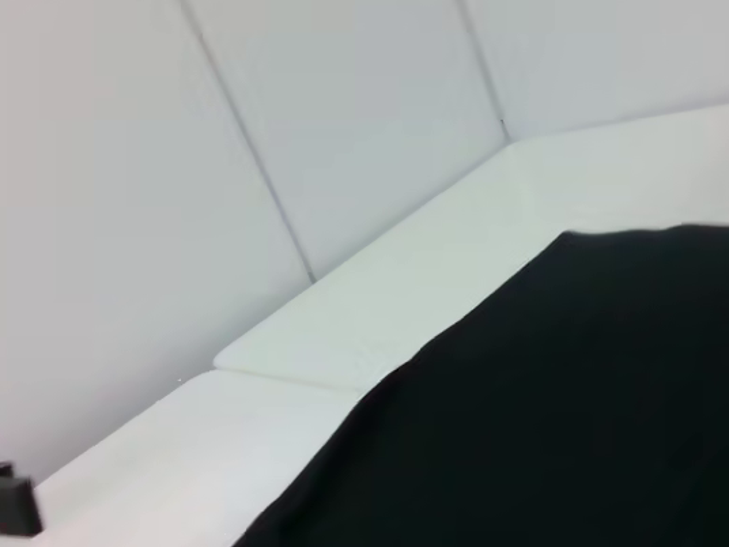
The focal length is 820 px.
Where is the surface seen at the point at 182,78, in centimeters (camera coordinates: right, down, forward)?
(-19.5, -21.0, 89.1)

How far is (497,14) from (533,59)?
0.251 ft

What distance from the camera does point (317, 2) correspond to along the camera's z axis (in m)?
0.98

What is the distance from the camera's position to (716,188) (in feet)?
2.48

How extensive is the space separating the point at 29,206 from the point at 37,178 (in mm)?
28

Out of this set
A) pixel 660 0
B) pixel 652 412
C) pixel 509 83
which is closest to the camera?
pixel 652 412

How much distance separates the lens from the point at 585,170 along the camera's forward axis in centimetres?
95.4

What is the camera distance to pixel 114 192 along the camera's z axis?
0.86 metres

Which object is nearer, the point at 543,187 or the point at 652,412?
the point at 652,412

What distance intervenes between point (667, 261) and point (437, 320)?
7.78 inches

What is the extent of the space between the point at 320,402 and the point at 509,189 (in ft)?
1.44

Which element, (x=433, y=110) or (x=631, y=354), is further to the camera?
(x=433, y=110)

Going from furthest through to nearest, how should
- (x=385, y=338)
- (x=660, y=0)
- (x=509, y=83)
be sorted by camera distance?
1. (x=509, y=83)
2. (x=660, y=0)
3. (x=385, y=338)

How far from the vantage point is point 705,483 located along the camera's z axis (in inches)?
16.31

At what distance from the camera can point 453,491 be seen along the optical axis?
48.9 cm

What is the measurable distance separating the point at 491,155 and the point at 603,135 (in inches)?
7.00

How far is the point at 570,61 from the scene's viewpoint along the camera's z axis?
1065 millimetres

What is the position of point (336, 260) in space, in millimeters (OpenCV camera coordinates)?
(-35, -16, 1028)

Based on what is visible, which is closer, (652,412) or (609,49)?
(652,412)

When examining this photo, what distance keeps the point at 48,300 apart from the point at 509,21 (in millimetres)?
674

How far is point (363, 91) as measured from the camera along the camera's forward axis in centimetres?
103.6

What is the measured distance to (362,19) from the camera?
1.03 m

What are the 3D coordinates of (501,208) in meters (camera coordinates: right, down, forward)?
(0.158, -0.075, 0.951)
